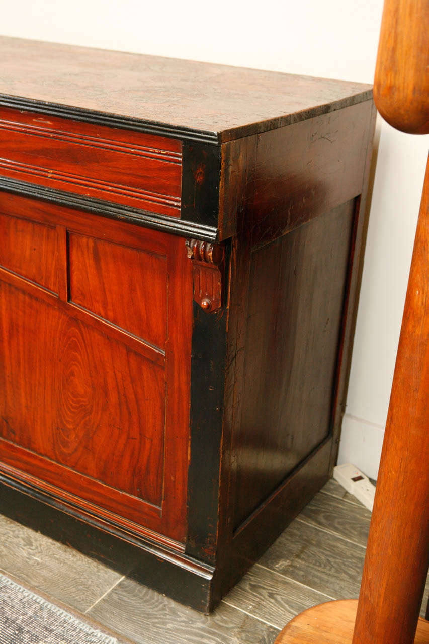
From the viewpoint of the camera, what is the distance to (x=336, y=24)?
1.76 meters

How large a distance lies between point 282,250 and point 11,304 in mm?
646

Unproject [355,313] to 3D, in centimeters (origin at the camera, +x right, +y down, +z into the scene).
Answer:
(40, -3, 199)

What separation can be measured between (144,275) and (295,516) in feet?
2.93

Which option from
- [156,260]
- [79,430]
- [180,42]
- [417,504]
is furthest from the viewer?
[180,42]

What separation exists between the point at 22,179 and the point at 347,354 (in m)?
1.02

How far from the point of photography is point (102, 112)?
48.9 inches

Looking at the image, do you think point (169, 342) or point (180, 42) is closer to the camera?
point (169, 342)

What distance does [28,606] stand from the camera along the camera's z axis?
1.58 meters

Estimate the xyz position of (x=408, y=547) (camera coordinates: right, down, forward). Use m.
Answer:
(0.30, 0.35, 1.07)

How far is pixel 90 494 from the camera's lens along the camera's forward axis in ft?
5.47

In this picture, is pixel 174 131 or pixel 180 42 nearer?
pixel 174 131

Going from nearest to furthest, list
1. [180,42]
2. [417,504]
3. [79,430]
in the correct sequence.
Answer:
[417,504] → [79,430] → [180,42]

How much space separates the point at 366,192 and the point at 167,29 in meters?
0.76

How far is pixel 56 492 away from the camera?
1.71 metres

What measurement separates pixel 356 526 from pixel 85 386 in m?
0.85

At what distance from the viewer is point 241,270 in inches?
51.8

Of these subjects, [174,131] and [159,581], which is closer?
[174,131]

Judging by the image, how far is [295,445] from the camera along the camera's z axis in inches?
71.1

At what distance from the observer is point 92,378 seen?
5.12 feet

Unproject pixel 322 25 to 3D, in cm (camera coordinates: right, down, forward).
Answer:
(27, -76, 178)

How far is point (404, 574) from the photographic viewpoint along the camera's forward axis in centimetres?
109

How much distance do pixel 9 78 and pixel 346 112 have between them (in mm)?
742
